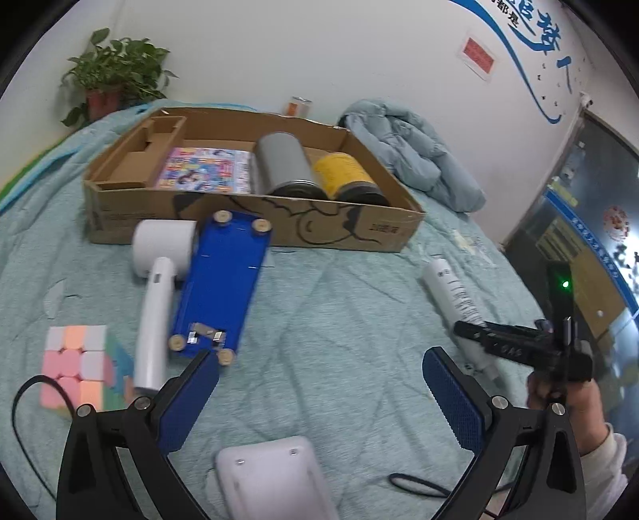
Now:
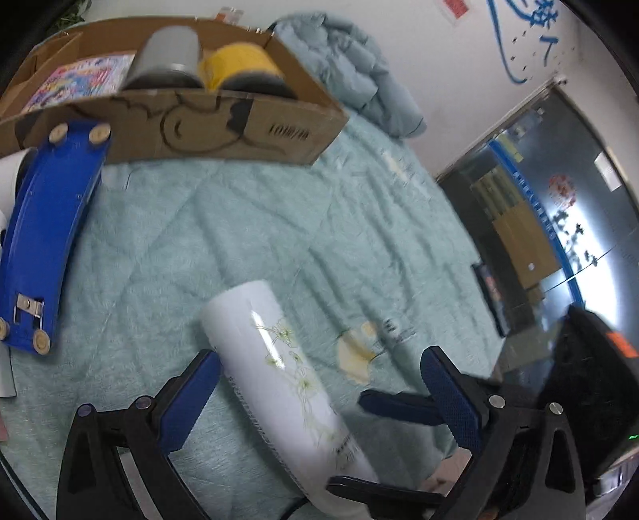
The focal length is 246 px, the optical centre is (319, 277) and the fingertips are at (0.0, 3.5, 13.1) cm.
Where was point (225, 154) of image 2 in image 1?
[339, 245]
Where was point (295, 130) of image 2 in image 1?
[389, 227]
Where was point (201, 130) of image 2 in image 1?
[325, 228]
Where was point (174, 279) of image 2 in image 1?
[318, 331]
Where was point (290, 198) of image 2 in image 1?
[390, 278]
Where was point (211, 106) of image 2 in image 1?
[334, 212]
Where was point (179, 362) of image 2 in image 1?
[325, 382]
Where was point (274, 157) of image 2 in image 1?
[374, 247]
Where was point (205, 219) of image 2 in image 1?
[335, 293]
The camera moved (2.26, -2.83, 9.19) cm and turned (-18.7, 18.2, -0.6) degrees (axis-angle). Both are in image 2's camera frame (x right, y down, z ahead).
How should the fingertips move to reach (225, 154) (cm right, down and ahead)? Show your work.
Same point in image 1: (339, 245)
Lens distortion: too large to triangulate
Depth ≈ 22.0 cm
Right of the camera ≈ -9.8 cm
Down from the camera ≈ -12.8 cm
Offset = (right, down, depth) − fingertips = (-9.8, -12.8, 22.0) − (0.0, 3.5, 13.1) = (-9.8, -16.3, 8.9) cm
Between the fingers? no
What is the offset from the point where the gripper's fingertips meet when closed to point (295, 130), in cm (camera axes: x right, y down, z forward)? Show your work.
Same point in image 1: (389, 227)
Lens distortion: too large to triangulate
Depth ≈ 23.0 cm
Right of the camera ≈ -2.6 cm
Down from the camera ≈ -15.8 cm
Offset = (right, down, depth) − fingertips = (-2.6, -15.8, 23.0) − (0.0, 3.5, 13.1) = (-2.6, -19.3, 9.9) cm
Between the fingers? no
